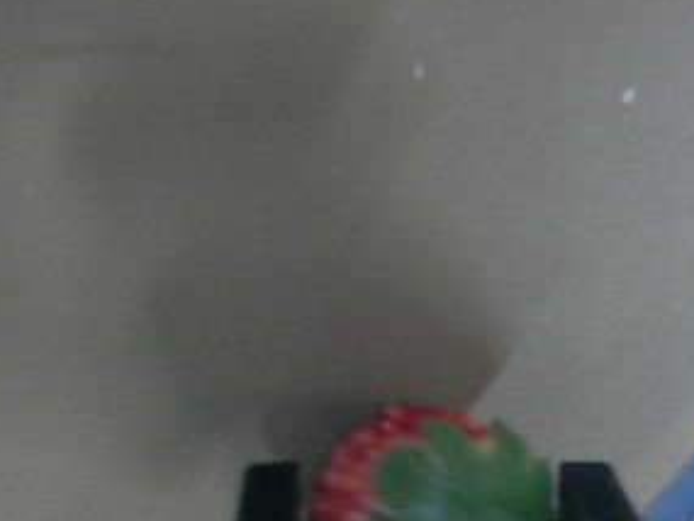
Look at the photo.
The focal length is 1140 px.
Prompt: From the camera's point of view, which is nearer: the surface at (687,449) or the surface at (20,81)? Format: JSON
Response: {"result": "surface at (20,81)"}

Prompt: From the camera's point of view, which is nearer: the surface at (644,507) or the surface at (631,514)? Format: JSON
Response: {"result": "surface at (631,514)"}

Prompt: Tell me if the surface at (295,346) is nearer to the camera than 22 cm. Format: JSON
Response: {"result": true}

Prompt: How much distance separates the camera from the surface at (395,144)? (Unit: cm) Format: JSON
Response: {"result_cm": 12.9}

